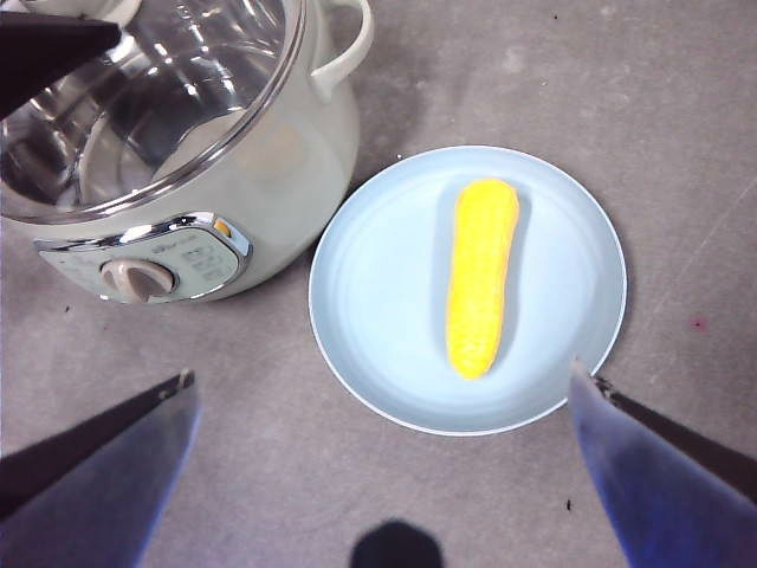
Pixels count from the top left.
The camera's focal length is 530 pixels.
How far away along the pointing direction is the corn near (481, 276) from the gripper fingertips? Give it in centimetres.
18.7 cm
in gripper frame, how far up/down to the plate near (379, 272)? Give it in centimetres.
5.8 cm down
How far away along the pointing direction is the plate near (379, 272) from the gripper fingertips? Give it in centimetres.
23.9 cm
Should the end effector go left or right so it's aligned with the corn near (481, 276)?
right
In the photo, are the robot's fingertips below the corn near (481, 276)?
yes
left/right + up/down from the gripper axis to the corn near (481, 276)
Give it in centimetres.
5.8 cm right and 4.1 cm down
